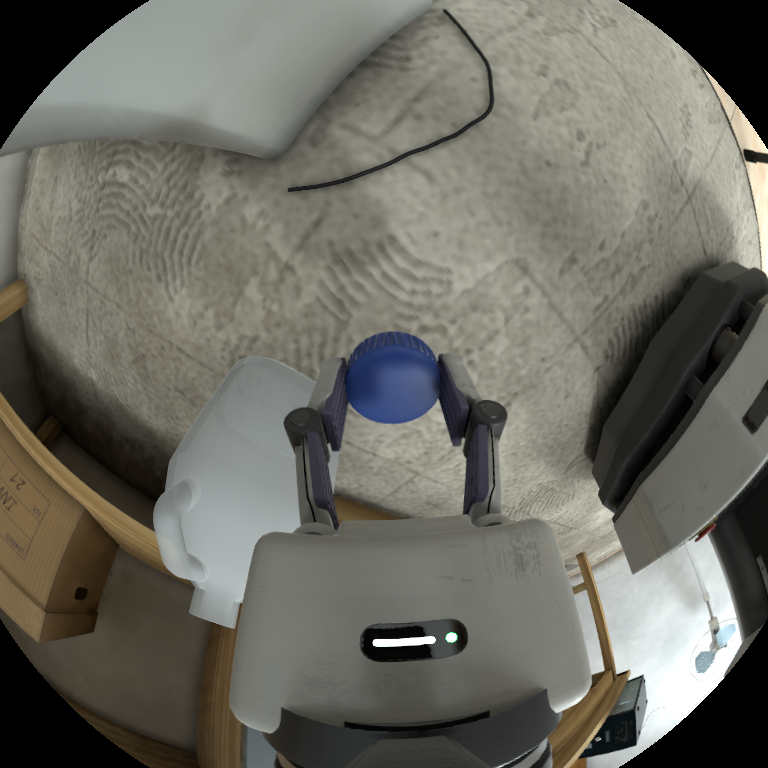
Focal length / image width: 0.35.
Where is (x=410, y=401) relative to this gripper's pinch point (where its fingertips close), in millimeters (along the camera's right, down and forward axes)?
(9, 7, 5)

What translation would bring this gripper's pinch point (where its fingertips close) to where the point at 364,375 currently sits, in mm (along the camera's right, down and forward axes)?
(-14, -6, -5)

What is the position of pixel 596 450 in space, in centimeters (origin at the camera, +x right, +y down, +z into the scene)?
(41.3, 12.9, 40.3)

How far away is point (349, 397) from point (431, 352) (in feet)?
0.158

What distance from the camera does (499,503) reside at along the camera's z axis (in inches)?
2.98

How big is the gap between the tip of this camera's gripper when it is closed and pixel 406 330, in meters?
0.148

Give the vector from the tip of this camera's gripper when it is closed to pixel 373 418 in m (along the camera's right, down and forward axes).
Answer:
(-0.011, 0.017, 0.011)

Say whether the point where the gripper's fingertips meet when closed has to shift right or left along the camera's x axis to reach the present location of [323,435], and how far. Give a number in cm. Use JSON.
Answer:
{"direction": "left", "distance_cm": 2.9}

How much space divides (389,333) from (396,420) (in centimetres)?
4.8

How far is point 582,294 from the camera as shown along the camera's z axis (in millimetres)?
235

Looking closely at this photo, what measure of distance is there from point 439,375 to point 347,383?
0.046 metres

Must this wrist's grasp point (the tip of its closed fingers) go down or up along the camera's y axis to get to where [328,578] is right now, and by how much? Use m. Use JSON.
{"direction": "down", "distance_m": 0.036}

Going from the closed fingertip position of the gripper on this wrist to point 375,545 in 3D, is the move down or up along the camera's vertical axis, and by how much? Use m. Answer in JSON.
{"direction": "down", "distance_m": 0.031}

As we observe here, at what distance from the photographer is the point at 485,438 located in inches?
3.55

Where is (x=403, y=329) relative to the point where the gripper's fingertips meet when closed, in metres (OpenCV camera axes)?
(0.015, -0.058, 0.134)

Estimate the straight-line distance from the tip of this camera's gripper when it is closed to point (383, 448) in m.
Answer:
0.253

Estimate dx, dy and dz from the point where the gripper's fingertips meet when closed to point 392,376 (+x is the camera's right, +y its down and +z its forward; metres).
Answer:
(-0.001, -0.006, -0.005)

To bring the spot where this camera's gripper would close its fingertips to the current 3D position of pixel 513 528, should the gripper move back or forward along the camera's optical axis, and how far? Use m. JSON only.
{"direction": "back", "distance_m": 0.087}

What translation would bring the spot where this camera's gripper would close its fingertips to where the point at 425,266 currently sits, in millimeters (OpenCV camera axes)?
(34, -111, 97)

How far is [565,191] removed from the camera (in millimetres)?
174
